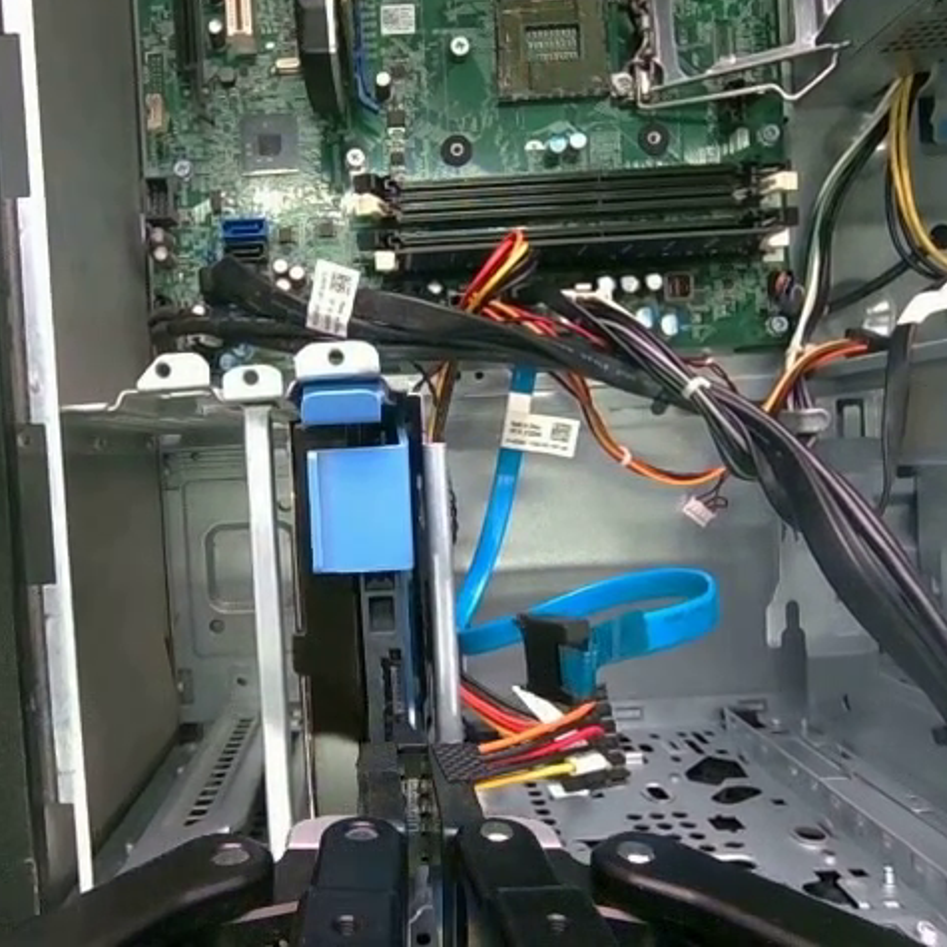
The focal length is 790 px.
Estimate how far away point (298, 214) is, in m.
0.302
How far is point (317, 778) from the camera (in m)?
0.172
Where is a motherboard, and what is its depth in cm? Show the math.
Location: (371, 130)
Opposite edges: (146, 169), (780, 169)
Span in the image = 780 - 146 = 634 px
Actual span ≈ 23.6 cm
Distance from the camera = focal length · actual span / span in the image = 790 · 23.6 / 634 = 29.4 cm
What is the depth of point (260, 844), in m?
0.110
